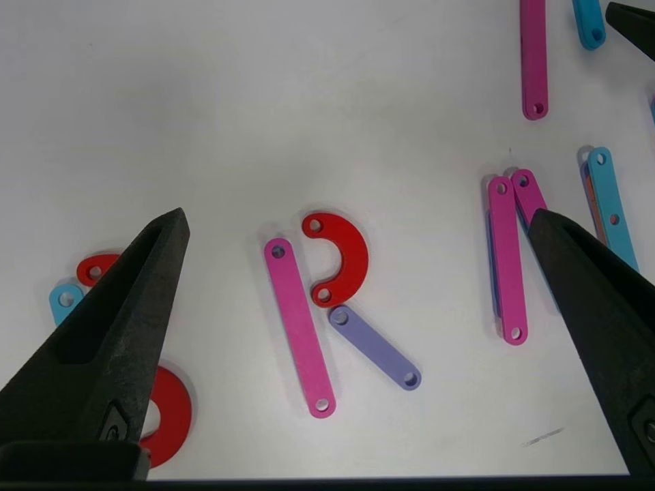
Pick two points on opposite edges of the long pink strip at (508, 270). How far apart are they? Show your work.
Actual size ≈ 13.1 cm
Opposite edges: (499, 176), (515, 344)
Size in the image = √((515 - 499)² + (344 - 176)²) = 169 px
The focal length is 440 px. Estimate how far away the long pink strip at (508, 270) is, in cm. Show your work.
Depth = focal length · actual size / size in the image = 440 · 13.1 / 169 = 34.1 cm
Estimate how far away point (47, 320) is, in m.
0.291
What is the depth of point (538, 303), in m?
0.353
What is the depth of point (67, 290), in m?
0.286
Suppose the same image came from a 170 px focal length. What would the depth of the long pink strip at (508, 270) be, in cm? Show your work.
Depth = focal length · actual size / size in the image = 170 · 13.1 / 169 = 13.2 cm
